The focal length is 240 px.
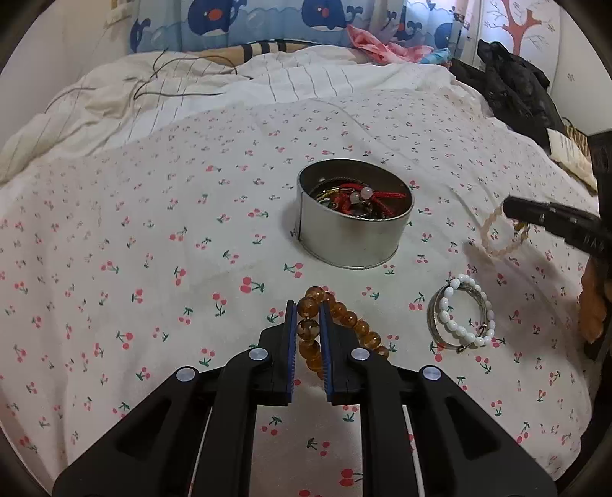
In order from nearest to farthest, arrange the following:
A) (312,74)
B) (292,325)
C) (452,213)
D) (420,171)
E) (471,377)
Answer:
(292,325), (471,377), (452,213), (420,171), (312,74)

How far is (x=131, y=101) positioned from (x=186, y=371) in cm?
72.4

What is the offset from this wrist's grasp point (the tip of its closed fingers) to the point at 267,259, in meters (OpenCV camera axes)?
(-0.028, -0.027, 0.054)

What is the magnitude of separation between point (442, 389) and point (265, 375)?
61 mm

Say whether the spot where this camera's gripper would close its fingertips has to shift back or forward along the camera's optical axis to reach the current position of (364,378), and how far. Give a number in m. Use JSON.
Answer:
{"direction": "back", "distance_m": 0.061}

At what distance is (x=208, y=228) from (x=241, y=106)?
35.4cm

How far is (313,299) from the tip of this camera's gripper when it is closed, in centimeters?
0.9

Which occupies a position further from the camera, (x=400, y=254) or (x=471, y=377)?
(x=400, y=254)

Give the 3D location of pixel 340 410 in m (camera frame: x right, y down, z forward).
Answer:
(0.023, 0.099, 0.119)

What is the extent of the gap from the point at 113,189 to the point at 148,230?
127 millimetres

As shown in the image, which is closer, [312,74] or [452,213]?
[452,213]

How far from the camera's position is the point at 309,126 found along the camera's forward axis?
0.349 metres

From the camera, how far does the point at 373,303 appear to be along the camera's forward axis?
164 mm

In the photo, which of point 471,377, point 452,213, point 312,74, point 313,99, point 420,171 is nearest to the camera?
point 471,377

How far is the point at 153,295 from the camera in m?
0.163

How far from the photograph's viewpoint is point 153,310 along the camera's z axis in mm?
155

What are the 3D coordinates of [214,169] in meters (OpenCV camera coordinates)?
(-0.104, -0.094, 0.250)

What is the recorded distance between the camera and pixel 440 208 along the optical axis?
9.02 inches

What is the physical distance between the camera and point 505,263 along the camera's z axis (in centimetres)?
18.6

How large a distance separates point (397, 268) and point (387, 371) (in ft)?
0.423

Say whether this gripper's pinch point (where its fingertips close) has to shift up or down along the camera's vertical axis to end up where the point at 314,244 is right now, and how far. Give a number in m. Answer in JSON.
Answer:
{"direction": "up", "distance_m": 0.039}

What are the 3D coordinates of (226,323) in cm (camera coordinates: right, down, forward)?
(-5.5, 5.2, 15.5)

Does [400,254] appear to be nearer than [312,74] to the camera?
Yes

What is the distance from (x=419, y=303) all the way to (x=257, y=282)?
0.125 meters

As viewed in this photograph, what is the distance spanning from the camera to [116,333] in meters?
0.135

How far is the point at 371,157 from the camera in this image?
0.962 ft

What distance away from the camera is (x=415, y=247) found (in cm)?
20.0
